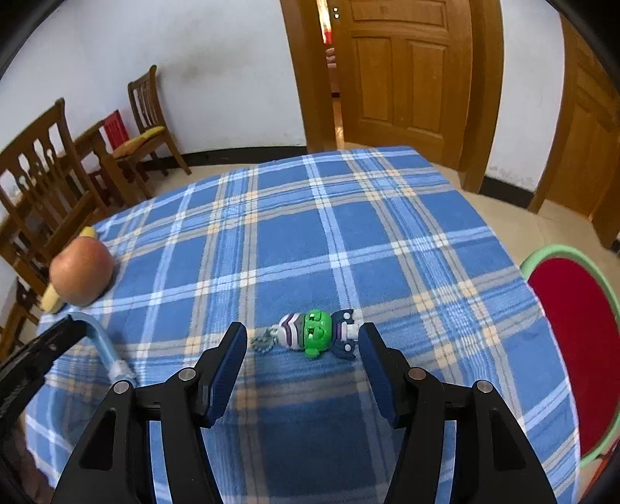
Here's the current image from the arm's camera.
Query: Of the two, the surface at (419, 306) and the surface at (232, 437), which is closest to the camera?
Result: The surface at (232, 437)
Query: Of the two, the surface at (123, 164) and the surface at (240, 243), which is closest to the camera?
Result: The surface at (240, 243)
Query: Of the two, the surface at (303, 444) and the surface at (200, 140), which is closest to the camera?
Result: The surface at (303, 444)
